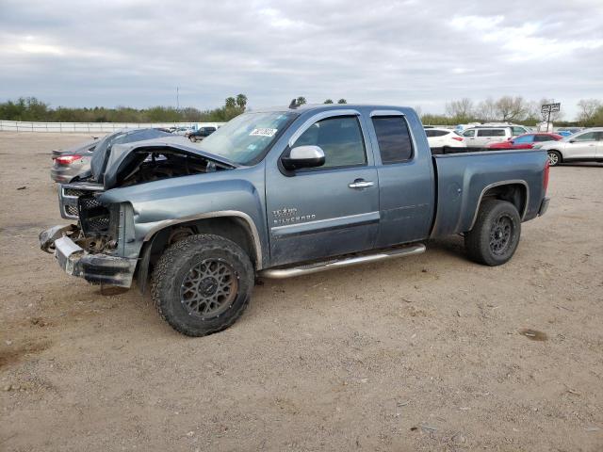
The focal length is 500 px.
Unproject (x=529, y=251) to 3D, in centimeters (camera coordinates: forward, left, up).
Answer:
(654, -301, -34)

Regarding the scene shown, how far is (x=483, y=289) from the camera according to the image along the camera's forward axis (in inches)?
202

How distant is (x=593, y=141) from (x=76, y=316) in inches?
808

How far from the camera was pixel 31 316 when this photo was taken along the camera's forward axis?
445 centimetres

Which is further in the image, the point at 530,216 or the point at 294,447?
the point at 530,216

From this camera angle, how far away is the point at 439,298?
16.0 ft

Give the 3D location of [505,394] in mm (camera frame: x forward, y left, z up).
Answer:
(3215, -1320, -1089)

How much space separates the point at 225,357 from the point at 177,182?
1390 millimetres

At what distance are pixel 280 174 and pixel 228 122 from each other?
1569mm

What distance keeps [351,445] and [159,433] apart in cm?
109

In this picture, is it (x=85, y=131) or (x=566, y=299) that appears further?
(x=85, y=131)

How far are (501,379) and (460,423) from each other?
2.20 ft

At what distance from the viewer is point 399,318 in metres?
4.41

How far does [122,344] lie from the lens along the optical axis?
396cm

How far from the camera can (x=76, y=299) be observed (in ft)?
15.9

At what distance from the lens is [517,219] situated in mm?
5906

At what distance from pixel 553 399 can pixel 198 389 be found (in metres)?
2.29

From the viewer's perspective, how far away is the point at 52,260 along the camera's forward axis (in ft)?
20.1

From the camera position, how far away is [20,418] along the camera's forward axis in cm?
297

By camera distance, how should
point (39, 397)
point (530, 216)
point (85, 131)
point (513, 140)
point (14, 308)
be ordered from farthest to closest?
point (85, 131), point (513, 140), point (530, 216), point (14, 308), point (39, 397)

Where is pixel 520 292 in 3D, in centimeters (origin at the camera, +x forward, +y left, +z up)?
(505, -223, -68)

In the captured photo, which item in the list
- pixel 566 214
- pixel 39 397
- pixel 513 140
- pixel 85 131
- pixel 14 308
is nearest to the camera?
pixel 39 397

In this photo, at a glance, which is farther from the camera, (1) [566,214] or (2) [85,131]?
(2) [85,131]
